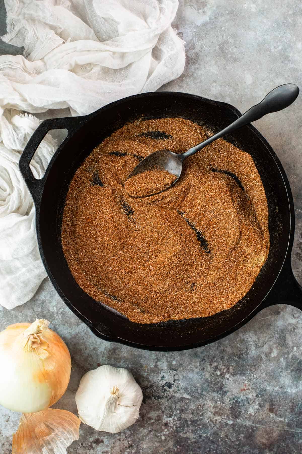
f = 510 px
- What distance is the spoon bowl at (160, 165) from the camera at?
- 0.583 m
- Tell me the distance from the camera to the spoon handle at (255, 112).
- 0.522 m
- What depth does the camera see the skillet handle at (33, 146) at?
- 0.550 m
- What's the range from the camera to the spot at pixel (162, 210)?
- 0.589 m
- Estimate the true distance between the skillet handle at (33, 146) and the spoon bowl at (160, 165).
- 0.143 m
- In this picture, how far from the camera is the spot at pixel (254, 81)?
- 0.617 m
